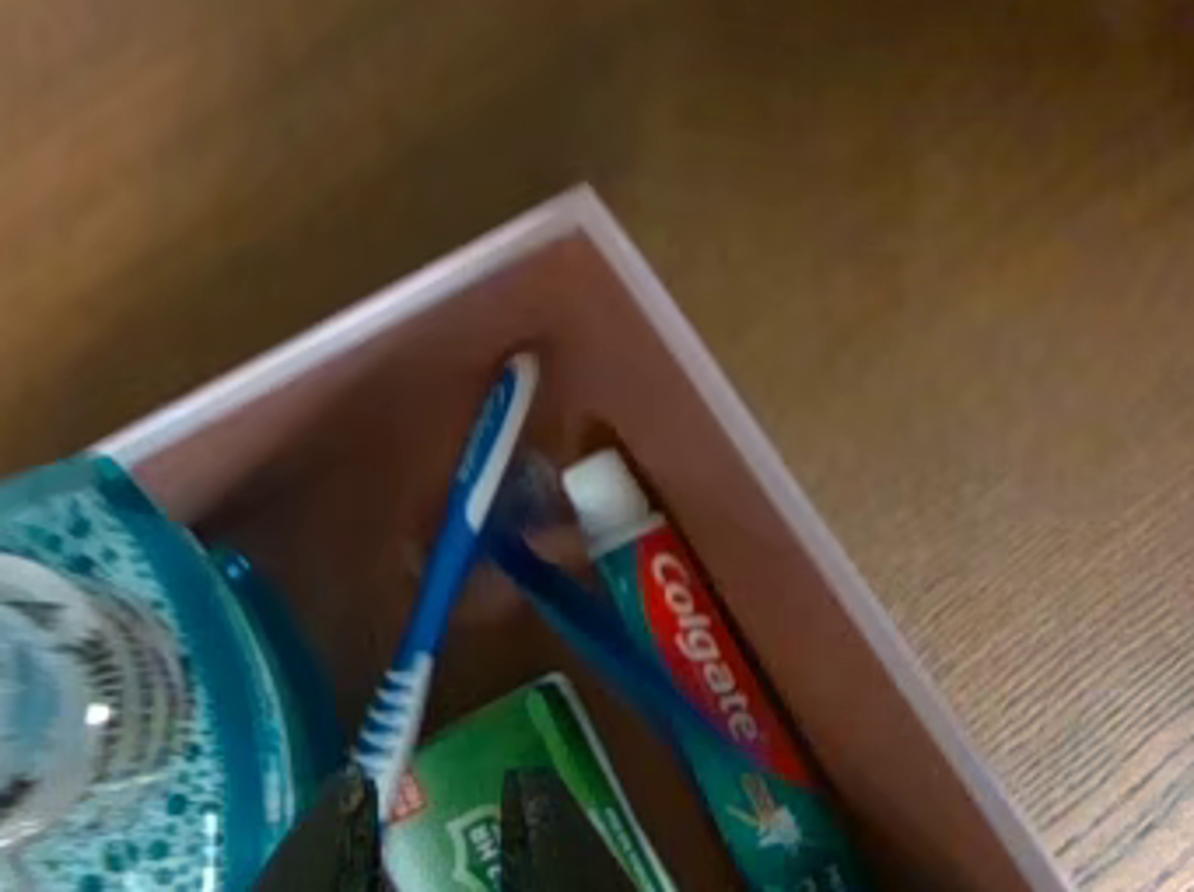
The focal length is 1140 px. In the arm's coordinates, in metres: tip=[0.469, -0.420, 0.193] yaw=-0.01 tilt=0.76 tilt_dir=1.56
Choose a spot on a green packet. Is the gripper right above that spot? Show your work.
Green packet: at (530, 732)
Where the gripper would land: (445, 802)
Gap right in the picture: about 0.019 m
Gap up in the picture: about 0.015 m
Picture right, in the arm's axes = (cos(yaw), sin(yaw)) = (cos(-0.01), sin(-0.01)) = (1.000, -0.010)
Picture up, in the arm's axes = (-sin(yaw), cos(yaw)) = (0.010, 1.000)
Move = gap right * picture right + gap up * picture up = 0.019 * (1.000, -0.010) + 0.015 * (0.010, 1.000) = (0.019, 0.015) m
Target = tip + move = (0.469, -0.420) + (0.019, 0.015) = (0.488, -0.405) m
Length of the move = sqrt(0.019^2 + 0.015^2) = 0.024 m
Lined up (within 0.02 m)? 0.024 >= 0.02, so no
